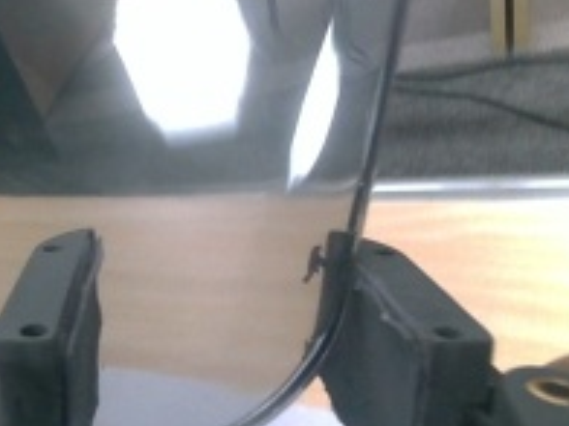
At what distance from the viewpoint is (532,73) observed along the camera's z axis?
1327 mm

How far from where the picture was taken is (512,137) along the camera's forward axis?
4.023 feet

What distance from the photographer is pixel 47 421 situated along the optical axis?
0.070m

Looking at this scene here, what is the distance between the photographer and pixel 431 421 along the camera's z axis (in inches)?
2.88

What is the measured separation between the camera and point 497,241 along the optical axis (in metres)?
0.244

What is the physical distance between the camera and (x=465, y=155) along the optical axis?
122.5cm

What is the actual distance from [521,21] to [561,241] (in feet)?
3.936

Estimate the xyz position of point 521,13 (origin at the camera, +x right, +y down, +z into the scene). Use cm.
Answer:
(43.1, -37.5, 131.3)

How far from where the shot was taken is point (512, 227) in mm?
247

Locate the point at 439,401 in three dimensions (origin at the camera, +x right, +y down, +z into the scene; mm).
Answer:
(17, 21, 73)

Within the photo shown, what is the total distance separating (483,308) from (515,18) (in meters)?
1.215

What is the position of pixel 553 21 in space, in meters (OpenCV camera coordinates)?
(0.524, -0.383, 1.415)

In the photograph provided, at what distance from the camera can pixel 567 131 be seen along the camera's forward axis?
3.960ft

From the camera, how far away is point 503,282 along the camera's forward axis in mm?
232
